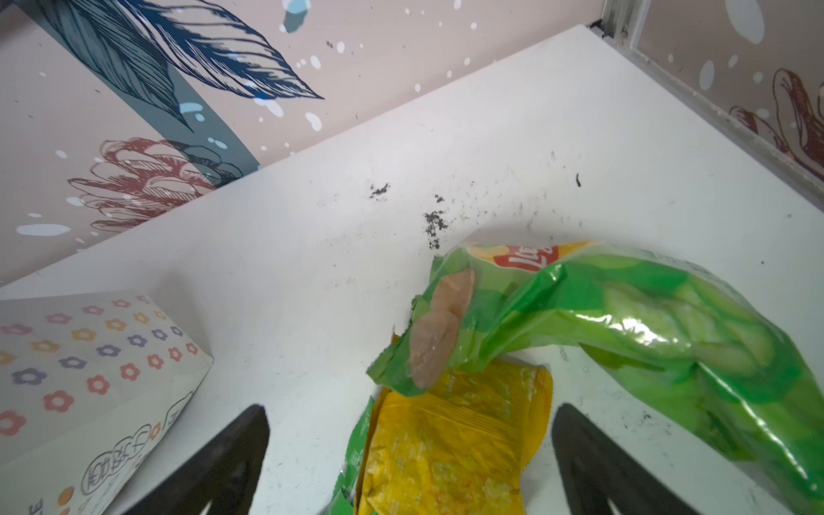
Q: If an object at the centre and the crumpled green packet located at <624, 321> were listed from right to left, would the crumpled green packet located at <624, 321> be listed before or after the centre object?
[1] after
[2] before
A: 2
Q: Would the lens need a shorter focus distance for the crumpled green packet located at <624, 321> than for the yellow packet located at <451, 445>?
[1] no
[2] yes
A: 2
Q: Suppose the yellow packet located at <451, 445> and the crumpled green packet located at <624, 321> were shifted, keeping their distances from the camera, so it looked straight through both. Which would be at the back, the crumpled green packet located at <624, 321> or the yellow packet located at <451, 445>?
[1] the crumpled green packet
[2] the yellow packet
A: 2
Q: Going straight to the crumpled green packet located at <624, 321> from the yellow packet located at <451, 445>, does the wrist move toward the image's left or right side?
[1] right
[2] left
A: 1
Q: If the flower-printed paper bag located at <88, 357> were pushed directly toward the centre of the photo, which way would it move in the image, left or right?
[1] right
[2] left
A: 1
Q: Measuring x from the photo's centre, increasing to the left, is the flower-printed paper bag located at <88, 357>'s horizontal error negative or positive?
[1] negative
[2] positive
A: 2
